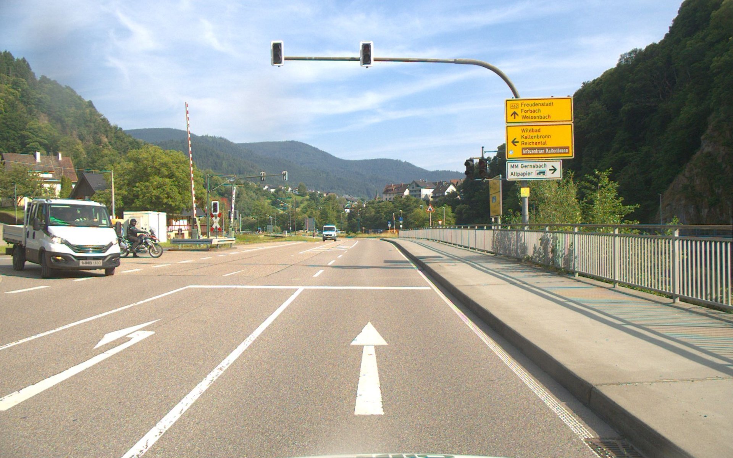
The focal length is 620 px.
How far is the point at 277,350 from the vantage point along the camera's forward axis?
7.73 meters

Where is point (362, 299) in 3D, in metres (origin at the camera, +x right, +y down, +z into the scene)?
(-0.22, 1.49, 13.05)

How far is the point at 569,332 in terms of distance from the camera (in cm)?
787

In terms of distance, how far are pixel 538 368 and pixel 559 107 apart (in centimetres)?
1517

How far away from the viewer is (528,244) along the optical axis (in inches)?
760

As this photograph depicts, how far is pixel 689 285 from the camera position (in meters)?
9.61

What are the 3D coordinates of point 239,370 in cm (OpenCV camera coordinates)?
(-144, 150, 667)

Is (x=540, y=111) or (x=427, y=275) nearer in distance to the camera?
(x=427, y=275)

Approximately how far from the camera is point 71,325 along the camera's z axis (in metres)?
9.74

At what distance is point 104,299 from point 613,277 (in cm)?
1062

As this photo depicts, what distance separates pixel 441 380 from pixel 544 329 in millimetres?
2425

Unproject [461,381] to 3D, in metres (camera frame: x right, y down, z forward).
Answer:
(0.91, 1.52, 6.30)

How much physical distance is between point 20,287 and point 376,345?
38.0ft

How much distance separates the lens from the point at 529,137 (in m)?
20.3

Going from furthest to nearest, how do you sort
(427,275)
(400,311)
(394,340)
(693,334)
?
(427,275)
(400,311)
(394,340)
(693,334)

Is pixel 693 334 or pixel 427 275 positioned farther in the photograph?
pixel 427 275

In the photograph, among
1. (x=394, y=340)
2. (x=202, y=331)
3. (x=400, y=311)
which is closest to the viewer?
(x=394, y=340)

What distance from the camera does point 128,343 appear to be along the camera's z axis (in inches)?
321

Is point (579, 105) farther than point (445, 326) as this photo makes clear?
Yes

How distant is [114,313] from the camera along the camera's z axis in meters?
10.9

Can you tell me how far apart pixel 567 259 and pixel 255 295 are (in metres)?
7.75

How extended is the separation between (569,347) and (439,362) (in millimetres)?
1472

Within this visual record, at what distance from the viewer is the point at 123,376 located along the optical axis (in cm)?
630
